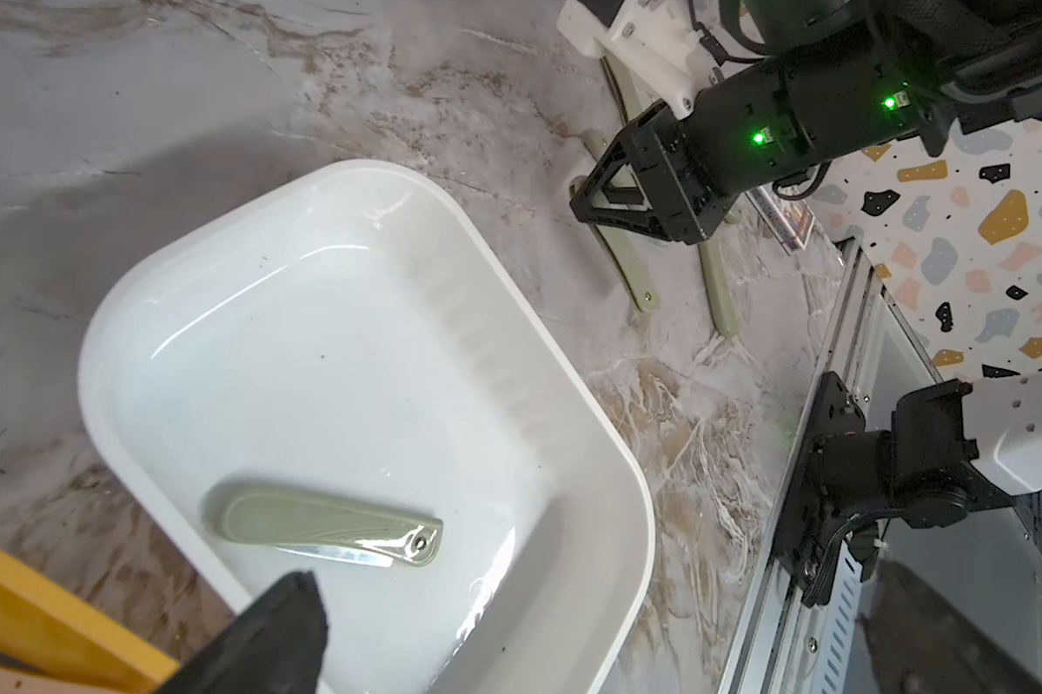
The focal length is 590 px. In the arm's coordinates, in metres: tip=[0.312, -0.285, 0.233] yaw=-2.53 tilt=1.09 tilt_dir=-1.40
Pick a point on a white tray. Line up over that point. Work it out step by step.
White tray: pixel (324, 347)
Spot straight below the gripper: (271, 586)
Gap right in the image ≈ 0.001 m
Gap up in the image ≈ 0.098 m
Image right, in the arm's axes = (cos(yaw), sin(yaw)) = (cos(-2.53), sin(-2.53)) = (-0.819, -0.574)
Image up, in the arm's axes = (-sin(yaw), cos(yaw)) = (0.574, -0.819)
Move = gap right × image right + gap up × image up = 0.001 × (-0.819, -0.574) + 0.098 × (0.574, -0.819) = (0.055, -0.081) m
Goal = tip + move = (0.312, -0.285) + (0.055, -0.081) = (0.367, -0.366) m
Distance to move = √(0.055² + (-0.081)²) = 0.098 m
Lined up already (within 0.02 m)? 0.098 ≥ 0.02, so no
